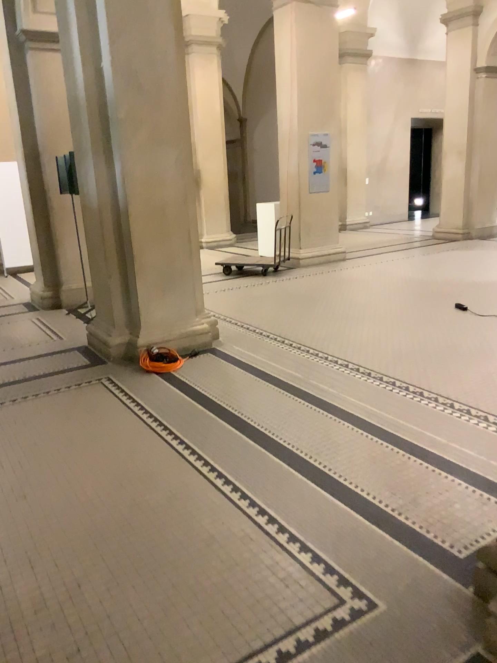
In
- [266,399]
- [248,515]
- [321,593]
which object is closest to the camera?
[321,593]

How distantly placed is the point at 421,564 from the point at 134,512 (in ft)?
4.27

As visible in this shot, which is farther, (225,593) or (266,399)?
(266,399)

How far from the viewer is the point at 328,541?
233cm

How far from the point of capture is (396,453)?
119 inches

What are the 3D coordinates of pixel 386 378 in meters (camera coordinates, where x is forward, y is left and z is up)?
(4.14, -1.04, -0.40)

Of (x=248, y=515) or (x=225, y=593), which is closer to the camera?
(x=225, y=593)

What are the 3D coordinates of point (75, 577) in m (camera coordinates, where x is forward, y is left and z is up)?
(2.22, 0.69, -1.02)

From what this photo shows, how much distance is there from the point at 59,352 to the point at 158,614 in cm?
338

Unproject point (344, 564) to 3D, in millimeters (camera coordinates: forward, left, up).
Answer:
(2189, -385, -954)

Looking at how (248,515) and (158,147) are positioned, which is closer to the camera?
(248,515)

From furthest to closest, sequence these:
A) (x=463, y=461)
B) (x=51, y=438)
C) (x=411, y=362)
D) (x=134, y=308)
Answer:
(x=134, y=308) → (x=411, y=362) → (x=51, y=438) → (x=463, y=461)

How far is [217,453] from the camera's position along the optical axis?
124 inches

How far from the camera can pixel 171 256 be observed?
4.87m

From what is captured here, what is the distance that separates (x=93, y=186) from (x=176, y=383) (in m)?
1.80

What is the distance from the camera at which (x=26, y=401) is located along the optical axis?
4.03m

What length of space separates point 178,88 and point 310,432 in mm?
3052

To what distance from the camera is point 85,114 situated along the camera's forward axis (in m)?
4.43

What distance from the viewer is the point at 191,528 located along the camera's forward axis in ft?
8.14

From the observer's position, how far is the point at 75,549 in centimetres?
239

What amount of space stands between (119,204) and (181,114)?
3.07 feet

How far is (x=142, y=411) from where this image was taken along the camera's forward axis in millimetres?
3775

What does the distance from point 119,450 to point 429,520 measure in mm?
1757
